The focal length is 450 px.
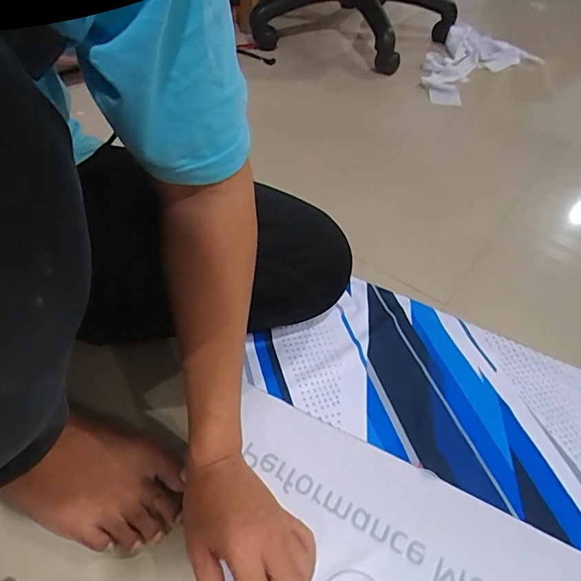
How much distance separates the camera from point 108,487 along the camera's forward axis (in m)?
0.420

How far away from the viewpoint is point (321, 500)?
455 mm

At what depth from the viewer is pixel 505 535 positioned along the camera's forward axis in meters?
0.437

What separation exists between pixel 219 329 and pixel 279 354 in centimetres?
19.2

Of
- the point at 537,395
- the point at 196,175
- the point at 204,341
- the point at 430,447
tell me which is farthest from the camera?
the point at 537,395

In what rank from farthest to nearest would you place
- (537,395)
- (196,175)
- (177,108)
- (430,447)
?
(537,395) > (430,447) > (196,175) > (177,108)

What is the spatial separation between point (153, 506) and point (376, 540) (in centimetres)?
21.7

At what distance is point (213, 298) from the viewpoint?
1.251ft

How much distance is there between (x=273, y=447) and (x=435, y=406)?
195 millimetres

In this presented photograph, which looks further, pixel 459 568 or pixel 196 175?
pixel 459 568

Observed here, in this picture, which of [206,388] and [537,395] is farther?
[537,395]

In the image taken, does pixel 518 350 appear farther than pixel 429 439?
Yes

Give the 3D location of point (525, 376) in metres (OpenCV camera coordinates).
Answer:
(0.297, 0.108, 0.567)

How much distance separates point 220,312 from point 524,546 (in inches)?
14.52

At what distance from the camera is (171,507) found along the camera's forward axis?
432mm

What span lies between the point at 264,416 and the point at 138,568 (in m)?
0.186

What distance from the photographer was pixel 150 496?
1.411 feet

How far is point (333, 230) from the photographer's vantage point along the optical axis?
524 mm

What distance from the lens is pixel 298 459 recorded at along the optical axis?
48.0cm

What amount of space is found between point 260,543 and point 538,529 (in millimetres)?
281

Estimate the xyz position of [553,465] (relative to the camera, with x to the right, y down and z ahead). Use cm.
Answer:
(28.9, 19.3, 49.2)

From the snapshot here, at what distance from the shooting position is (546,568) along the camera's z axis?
421 millimetres

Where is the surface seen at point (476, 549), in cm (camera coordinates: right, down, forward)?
(17.8, 24.7, 42.7)
